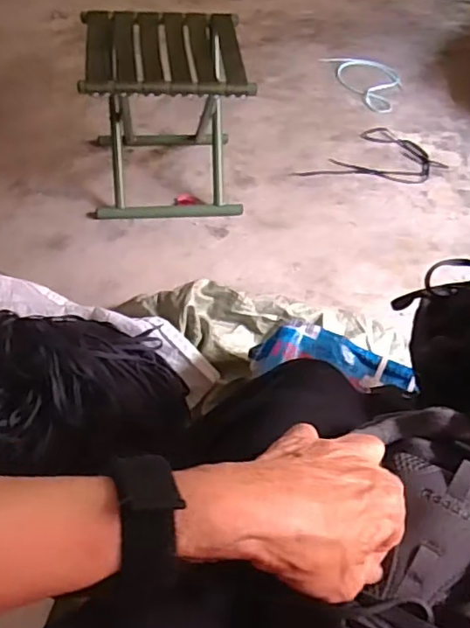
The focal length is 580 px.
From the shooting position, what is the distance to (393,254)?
48.23 inches

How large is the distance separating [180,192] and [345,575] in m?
1.11

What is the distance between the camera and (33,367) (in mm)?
837

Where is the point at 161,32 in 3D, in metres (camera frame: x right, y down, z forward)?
(-0.143, -0.545, 1.119)

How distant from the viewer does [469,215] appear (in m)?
1.33

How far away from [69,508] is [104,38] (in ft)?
3.54

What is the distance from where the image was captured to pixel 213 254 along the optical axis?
1173 mm

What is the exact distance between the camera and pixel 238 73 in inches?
40.41

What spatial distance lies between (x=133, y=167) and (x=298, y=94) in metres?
0.53

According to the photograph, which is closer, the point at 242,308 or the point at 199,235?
the point at 242,308

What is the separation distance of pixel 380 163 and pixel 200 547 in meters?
1.33

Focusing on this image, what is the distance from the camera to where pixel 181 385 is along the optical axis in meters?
0.89

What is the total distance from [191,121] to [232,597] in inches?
50.65

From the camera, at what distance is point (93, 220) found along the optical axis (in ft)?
3.95

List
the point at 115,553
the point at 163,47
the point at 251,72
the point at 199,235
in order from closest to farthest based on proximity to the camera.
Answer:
the point at 115,553, the point at 163,47, the point at 199,235, the point at 251,72

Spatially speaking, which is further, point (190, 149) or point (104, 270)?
point (190, 149)

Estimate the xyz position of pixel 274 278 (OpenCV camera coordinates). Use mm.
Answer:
(79, -70, 1140)

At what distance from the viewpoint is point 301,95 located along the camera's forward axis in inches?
60.59

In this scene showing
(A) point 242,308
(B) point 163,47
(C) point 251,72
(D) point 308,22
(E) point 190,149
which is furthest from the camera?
(D) point 308,22

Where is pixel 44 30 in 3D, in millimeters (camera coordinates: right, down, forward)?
(-550, -817, 1660)

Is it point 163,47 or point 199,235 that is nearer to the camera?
point 163,47

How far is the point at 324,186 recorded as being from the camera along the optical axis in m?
1.34

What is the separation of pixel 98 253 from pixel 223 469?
98.1 cm
